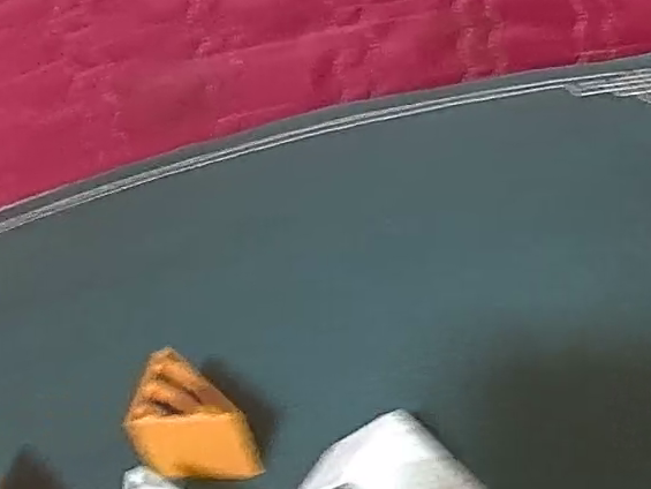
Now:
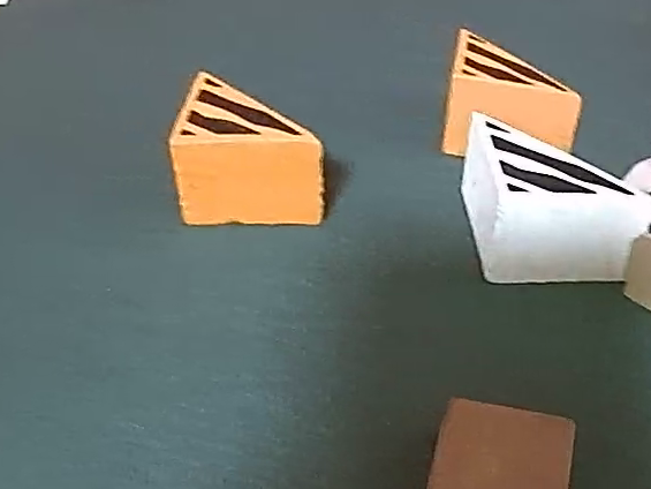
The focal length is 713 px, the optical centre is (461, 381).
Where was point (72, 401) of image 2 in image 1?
out of view
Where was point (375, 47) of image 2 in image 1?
[135, 349]
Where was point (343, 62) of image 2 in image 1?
[106, 375]
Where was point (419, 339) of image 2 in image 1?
out of view
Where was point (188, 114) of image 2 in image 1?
out of view
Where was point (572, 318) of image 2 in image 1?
out of view
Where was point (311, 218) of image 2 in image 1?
out of view
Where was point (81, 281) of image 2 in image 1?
out of view
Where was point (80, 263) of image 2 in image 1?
out of view
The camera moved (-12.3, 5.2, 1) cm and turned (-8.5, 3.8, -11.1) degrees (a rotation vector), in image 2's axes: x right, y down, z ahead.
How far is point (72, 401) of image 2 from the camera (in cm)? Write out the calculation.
In image 1: out of view, so can't triangulate
Depth by eye ≈ 15.1 cm
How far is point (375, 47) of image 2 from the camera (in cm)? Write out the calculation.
In image 1: (135, 349)
Lens distortion: too large to triangulate
Depth by eye ≈ 27.5 cm
